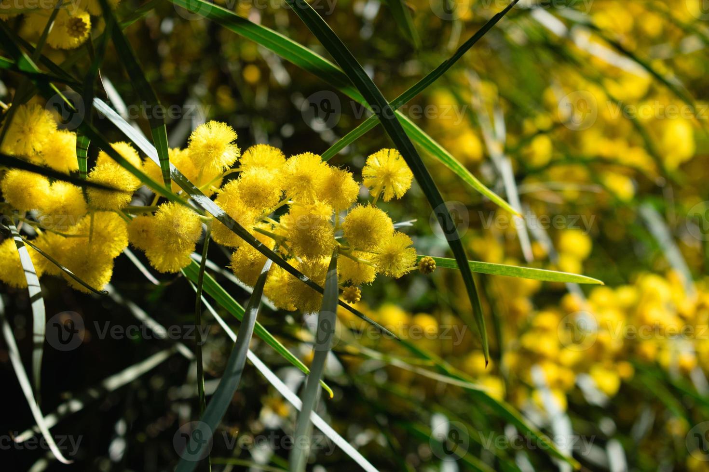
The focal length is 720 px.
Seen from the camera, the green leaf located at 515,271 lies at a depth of 7.1 inches.
